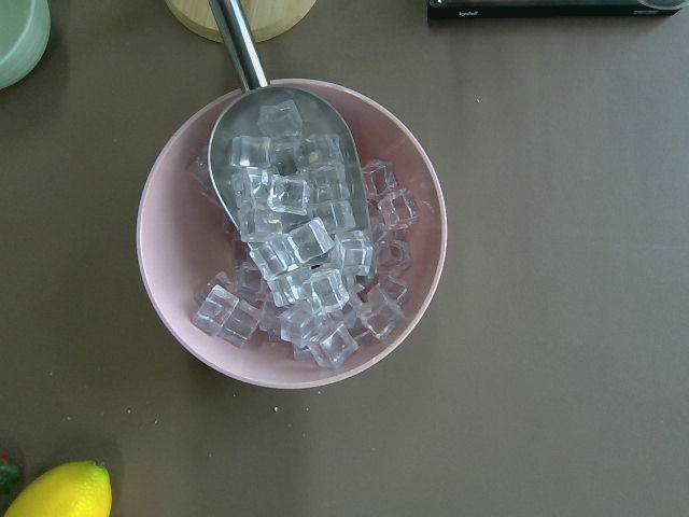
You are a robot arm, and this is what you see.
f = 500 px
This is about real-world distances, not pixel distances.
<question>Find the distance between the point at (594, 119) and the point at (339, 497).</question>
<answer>roughly 372 mm</answer>
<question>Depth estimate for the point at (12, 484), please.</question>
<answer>roughly 390 mm</answer>
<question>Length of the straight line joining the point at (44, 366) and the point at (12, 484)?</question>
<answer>roughly 92 mm</answer>
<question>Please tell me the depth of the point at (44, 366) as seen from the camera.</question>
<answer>roughly 413 mm</answer>
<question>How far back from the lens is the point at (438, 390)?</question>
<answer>roughly 398 mm</answer>
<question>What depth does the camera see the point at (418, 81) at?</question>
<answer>roughly 424 mm</answer>
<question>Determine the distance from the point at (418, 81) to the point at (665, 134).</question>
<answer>roughly 209 mm</answer>
